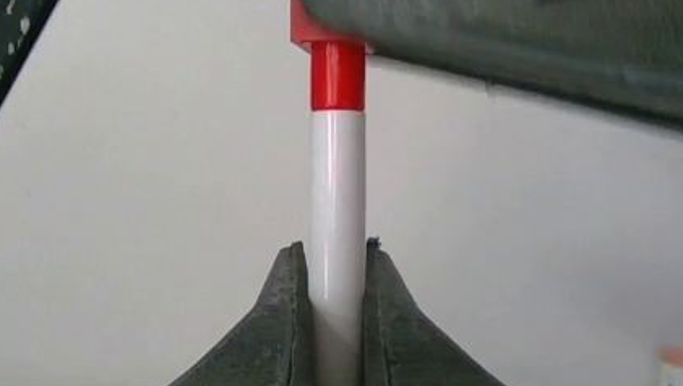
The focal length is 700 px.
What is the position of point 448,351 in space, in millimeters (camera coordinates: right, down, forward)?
(14, 21, 93)

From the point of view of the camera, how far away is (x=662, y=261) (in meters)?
0.372

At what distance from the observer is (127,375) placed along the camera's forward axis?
306 mm

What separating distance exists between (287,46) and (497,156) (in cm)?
11.5

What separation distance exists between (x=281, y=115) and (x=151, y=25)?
0.067 metres

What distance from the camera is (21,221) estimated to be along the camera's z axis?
290 millimetres

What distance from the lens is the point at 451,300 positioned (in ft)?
1.124

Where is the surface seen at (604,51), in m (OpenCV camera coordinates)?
(0.034, -0.018, 0.090)

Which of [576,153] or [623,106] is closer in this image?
[623,106]

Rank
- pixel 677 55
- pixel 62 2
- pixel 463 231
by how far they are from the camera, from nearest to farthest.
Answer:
pixel 677 55 < pixel 62 2 < pixel 463 231

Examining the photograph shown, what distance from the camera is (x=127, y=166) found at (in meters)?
0.299

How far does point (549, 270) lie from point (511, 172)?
0.179ft

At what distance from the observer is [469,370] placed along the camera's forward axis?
0.281ft

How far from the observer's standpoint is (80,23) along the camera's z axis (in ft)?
0.950

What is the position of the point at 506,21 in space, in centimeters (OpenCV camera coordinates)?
(2.2, -2.3, 9.4)

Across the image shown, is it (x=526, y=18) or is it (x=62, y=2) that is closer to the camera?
(x=526, y=18)

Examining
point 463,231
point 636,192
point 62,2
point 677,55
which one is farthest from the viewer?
point 636,192

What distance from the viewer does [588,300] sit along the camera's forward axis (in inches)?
14.27

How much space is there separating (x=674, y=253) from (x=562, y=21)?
32.4 centimetres

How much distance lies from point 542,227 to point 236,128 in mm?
161

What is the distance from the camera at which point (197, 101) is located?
304 millimetres

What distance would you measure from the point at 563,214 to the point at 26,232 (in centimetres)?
25.2
